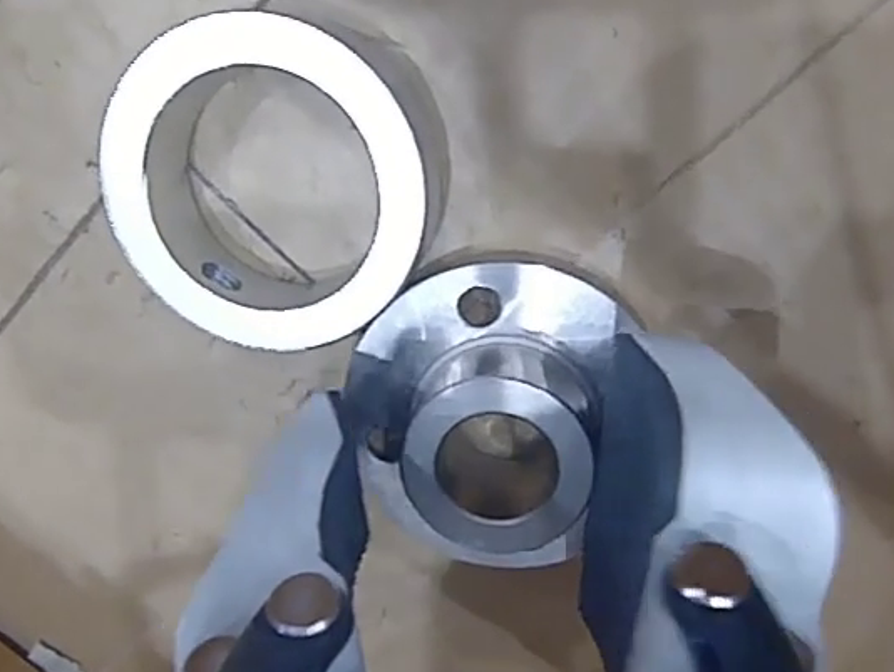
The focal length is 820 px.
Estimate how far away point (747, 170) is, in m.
0.133
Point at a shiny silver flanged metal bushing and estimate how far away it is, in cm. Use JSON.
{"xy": [476, 387], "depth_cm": 11.3}
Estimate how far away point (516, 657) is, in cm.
17.4
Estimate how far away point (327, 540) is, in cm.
9.6
